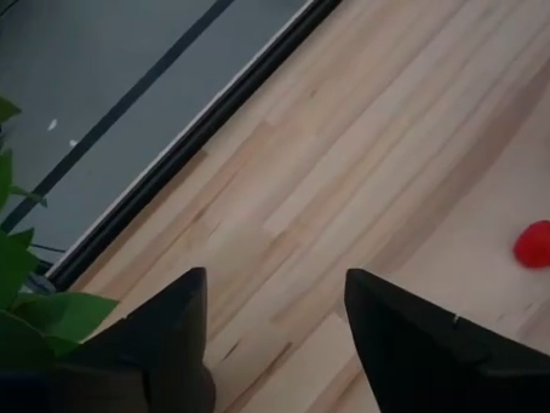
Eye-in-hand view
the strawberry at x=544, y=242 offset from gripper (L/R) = Right 0.255 metres.
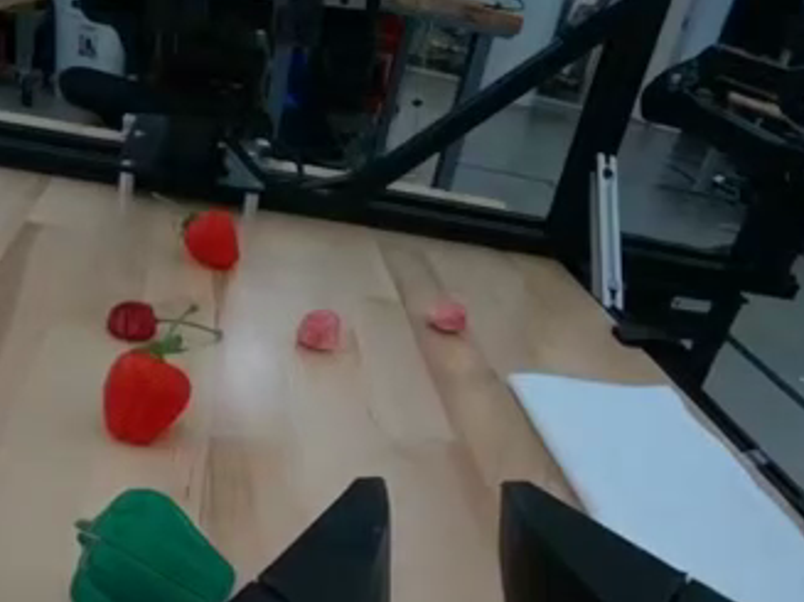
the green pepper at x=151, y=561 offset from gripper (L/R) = Left 0.083 metres.
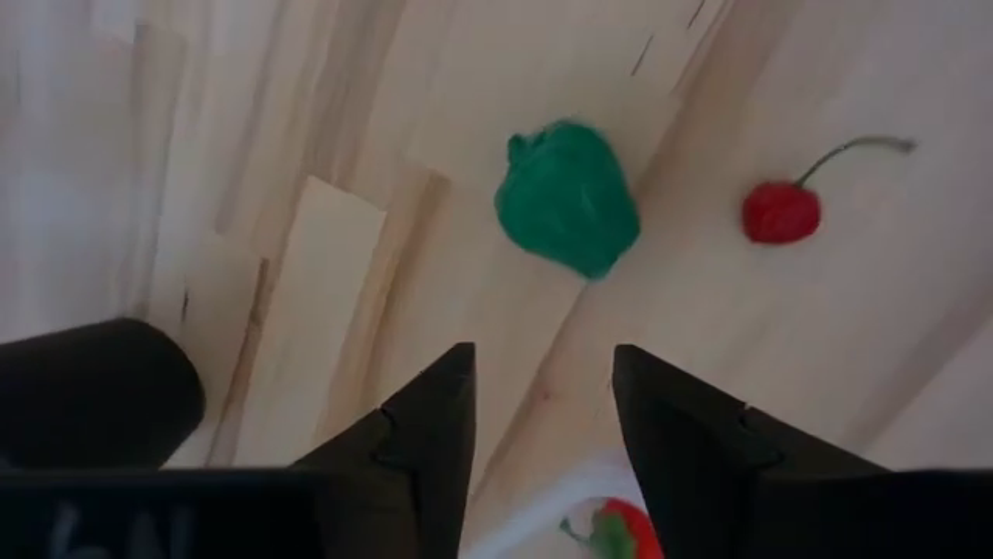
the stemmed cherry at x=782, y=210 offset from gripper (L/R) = Right 0.091 metres.
